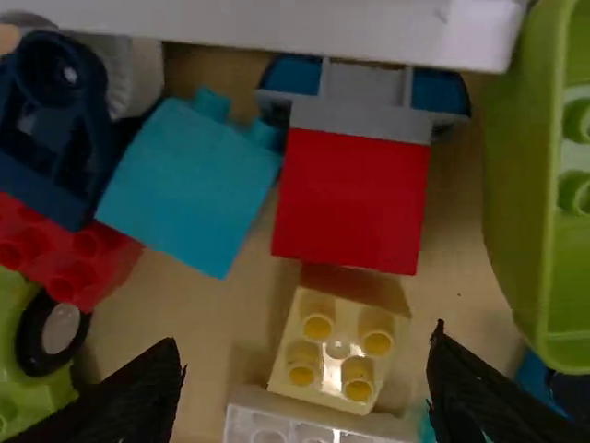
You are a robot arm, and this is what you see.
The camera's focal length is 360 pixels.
Input: Needed: the hand-frame displacement taking the fingertips to the red block at pixel [350, 197].
Output: right: 1 cm, up: 4 cm and forward: 0 cm
Input: Estimate depth: the pale yellow block at pixel [340, 342].
Output: 10 cm
Input: How much should the hand move up or down, in its own frame, to line up with the white block at pixel [304, 427]?
Output: down: 5 cm
Input: What is the remaining forward travel for the fingers to reach the white block at pixel [304, 427]?
Output: 1 cm
